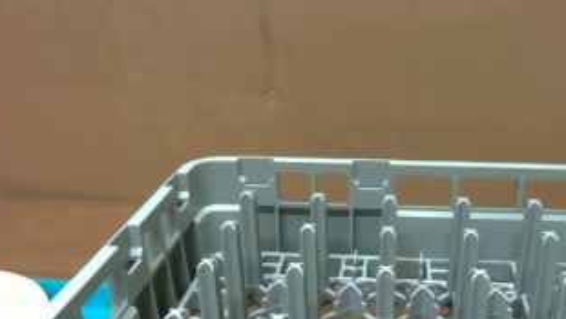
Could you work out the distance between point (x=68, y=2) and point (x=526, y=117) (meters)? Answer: About 0.458 m, straight-line.
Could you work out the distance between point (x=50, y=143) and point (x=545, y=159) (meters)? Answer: About 0.521 m, straight-line.
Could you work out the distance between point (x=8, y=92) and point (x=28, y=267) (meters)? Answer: About 0.209 m, straight-line.
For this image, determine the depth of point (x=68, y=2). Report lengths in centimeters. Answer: The camera is 62.2 cm from point (x=68, y=2).
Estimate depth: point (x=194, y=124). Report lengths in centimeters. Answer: Approximately 63.3 cm.
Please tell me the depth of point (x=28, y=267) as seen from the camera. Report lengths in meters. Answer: Around 0.559 m.
